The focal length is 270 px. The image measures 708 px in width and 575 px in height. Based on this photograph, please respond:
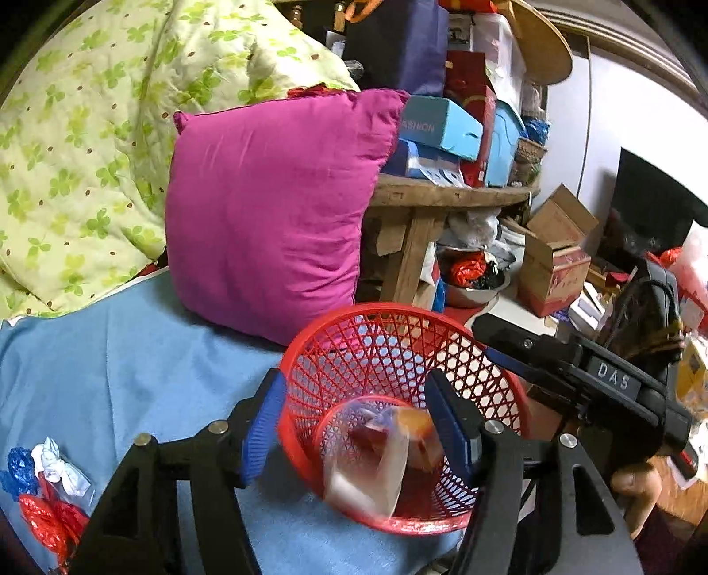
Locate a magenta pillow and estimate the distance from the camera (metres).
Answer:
(274, 208), 0.283 metres

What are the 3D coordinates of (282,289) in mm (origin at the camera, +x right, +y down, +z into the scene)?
(-85, -17, 317)

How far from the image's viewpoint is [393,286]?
60.5 centimetres

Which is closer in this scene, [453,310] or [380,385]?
[380,385]

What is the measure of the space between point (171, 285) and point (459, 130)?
74.4 centimetres

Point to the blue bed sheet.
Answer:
[110,376]

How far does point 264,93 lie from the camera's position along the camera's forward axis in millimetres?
399

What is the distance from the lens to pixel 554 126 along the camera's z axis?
1254 millimetres

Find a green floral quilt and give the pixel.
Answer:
(89,132)

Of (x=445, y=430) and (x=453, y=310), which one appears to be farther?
(x=453, y=310)

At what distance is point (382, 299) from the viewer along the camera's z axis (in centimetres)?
63.9

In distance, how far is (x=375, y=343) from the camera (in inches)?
12.69

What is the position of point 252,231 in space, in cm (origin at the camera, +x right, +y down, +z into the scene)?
(-11.8, -8.5, 29.5)

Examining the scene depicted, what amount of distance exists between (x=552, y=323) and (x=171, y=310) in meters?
1.758

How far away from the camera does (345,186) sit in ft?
0.890

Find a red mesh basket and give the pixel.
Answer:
(515, 402)

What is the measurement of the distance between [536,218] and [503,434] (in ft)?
6.443

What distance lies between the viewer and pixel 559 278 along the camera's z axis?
1.162 meters

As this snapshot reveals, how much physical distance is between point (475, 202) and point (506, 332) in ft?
2.081

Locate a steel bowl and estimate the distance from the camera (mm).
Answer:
(473, 287), 1204 mm

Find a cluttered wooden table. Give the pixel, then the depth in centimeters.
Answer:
[442, 194], 49.7 centimeters

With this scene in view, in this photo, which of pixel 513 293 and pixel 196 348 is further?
pixel 513 293

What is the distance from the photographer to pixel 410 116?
454 millimetres
